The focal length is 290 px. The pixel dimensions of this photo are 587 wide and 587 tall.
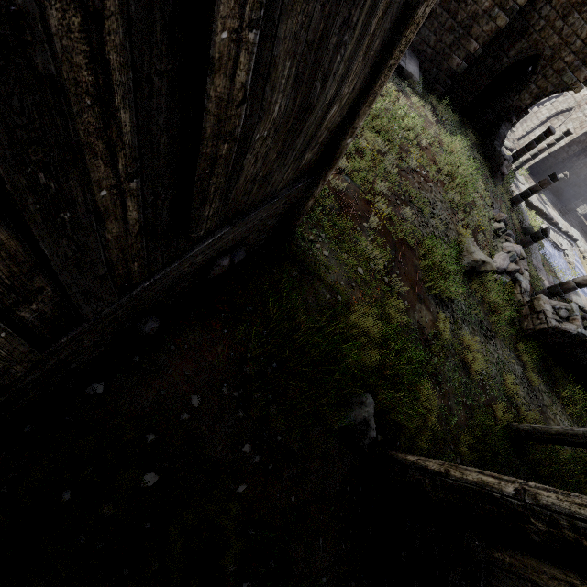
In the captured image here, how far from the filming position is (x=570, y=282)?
1332 centimetres

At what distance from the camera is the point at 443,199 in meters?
9.75

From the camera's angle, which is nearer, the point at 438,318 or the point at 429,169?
the point at 438,318

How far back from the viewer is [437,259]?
7.43 metres

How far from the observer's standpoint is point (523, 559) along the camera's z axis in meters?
3.11

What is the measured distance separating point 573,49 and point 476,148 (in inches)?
212

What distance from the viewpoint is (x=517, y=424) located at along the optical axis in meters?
8.09

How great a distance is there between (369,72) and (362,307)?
366 centimetres

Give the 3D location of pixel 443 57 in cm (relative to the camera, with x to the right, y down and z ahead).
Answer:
(752, -1184, 1471)

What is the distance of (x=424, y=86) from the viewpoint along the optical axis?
15477 millimetres

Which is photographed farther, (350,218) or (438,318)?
(438,318)

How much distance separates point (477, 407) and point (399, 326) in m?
3.71

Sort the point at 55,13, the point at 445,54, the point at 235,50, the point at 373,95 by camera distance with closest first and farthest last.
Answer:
the point at 55,13 → the point at 235,50 → the point at 373,95 → the point at 445,54

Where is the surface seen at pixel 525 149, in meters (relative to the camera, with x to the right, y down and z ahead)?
(14.59, -9.10, 18.48)

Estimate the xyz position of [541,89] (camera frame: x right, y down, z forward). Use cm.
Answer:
(1330, -1094, 1573)

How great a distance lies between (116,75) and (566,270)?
28.7 metres

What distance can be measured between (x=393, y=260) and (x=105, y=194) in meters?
5.80

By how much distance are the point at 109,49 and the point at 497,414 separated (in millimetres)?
10029

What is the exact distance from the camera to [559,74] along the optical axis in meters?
15.1

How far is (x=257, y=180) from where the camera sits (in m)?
2.28

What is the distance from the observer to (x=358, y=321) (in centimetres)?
479

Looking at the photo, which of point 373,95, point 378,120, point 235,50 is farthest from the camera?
point 378,120

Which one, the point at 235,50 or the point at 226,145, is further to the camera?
the point at 226,145
